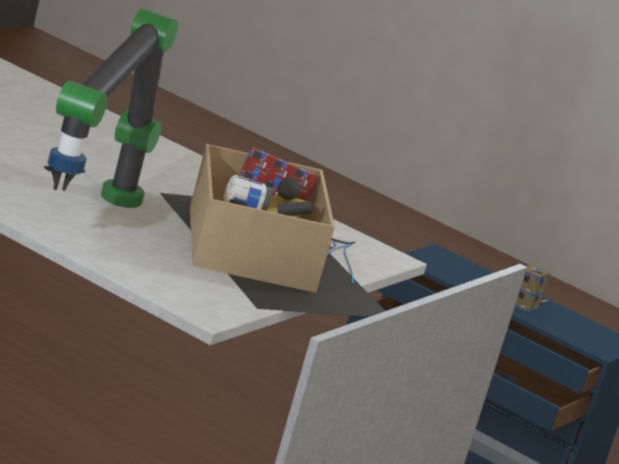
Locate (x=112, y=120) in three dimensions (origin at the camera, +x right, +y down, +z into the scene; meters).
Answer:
(-0.538, -0.305, 5.853)

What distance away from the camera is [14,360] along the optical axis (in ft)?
21.409

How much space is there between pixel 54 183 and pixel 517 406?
6.662ft

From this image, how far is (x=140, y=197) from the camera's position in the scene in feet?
17.273

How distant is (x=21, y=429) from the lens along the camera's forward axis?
6.111 metres

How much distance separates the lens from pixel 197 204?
519.6cm

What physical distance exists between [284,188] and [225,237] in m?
0.290

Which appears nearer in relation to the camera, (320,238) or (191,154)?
(320,238)

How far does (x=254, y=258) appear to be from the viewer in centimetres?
501.2

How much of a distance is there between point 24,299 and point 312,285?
214.0cm

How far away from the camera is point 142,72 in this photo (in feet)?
16.780

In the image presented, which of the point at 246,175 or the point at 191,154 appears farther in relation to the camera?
the point at 191,154

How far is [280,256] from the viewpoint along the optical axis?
5014 mm

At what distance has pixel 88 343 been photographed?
6.776 metres

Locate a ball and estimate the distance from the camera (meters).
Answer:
[288, 188], 5.213 meters

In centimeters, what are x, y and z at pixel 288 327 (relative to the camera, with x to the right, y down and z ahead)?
(-7.1, 32.6, 732.9)

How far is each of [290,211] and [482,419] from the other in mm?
1786

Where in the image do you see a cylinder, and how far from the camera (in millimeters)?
[294, 208], 5098 millimeters
